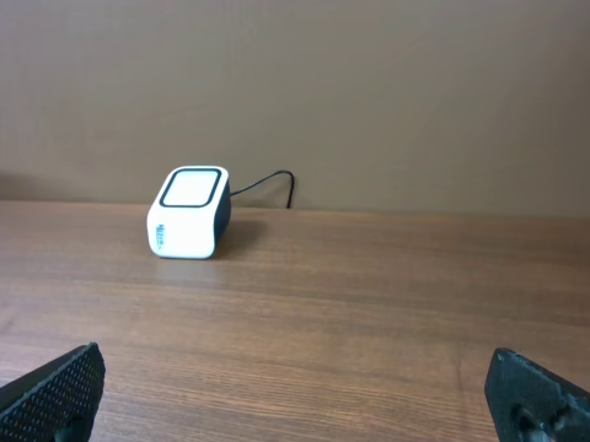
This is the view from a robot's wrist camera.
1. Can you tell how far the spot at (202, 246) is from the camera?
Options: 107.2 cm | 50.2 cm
50.2 cm
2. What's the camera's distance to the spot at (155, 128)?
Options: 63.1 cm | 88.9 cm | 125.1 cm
63.1 cm
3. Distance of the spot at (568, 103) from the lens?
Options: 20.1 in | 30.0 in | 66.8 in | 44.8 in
20.1 in
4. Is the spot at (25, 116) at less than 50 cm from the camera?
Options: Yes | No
No
